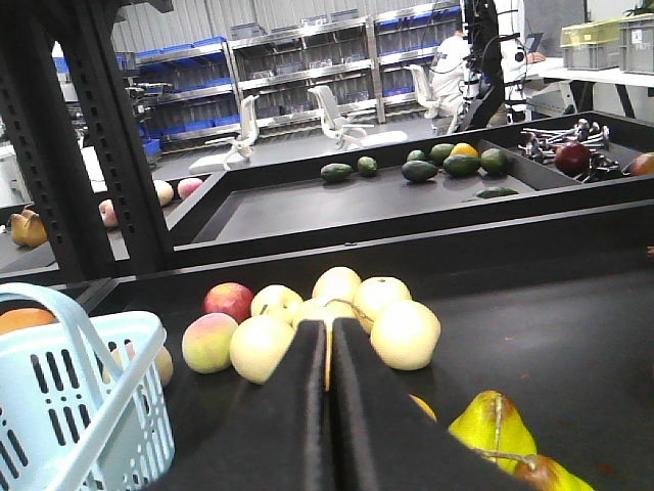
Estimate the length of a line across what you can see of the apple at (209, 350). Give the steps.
Real size ~ 7.8 cm
Edges: (209, 313), (209, 372)
Size in the image = 372 - 313 = 59 px
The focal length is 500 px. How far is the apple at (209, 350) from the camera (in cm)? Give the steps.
Depth = focal length * real size / size in the image = 500 * 7.8 / 59 = 66.1 cm
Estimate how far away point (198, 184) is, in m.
1.59
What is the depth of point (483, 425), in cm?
39.8
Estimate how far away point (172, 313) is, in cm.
87.1
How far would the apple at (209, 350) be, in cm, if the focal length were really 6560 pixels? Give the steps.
Depth = focal length * real size / size in the image = 6560 * 7.8 / 59 = 867.3 cm
